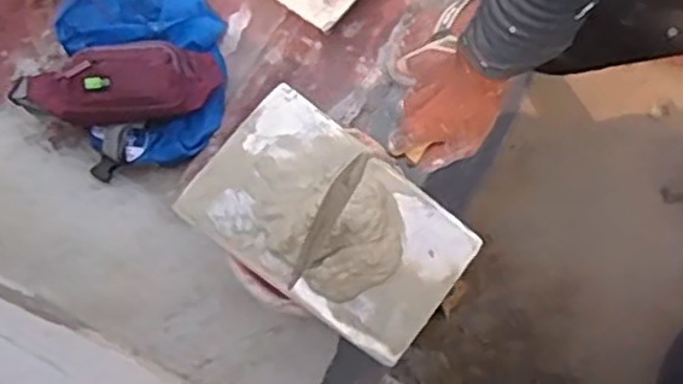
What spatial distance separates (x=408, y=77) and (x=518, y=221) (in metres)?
1.083

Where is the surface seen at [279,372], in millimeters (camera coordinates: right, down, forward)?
(-83, 243, 1062)

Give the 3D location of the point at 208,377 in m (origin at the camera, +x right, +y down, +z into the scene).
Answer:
(-0.174, 0.243, 1.043)

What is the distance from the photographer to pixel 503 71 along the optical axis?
61.7cm

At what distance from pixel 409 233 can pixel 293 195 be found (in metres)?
0.157

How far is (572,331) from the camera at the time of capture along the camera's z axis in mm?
2006

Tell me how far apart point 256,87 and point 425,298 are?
1.734ft

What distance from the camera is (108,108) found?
1175 mm

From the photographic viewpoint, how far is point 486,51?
60.4 centimetres

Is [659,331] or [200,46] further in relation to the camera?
[659,331]

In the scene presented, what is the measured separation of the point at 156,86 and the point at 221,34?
15.9 centimetres

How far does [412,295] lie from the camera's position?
2.934ft

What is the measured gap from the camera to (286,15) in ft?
4.239

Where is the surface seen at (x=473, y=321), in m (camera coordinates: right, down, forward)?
(0.352, 0.345, 2.035)

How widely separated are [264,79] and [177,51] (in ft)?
0.476

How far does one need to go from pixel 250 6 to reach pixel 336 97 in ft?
0.769

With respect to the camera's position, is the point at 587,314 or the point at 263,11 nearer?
the point at 263,11

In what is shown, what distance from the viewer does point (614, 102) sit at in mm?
2166

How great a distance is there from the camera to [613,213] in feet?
6.899

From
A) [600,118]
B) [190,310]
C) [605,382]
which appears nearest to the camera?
[190,310]

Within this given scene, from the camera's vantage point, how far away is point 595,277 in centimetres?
205.1

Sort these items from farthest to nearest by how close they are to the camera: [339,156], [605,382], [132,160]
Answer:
[605,382] → [132,160] → [339,156]

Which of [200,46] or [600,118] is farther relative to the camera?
[600,118]
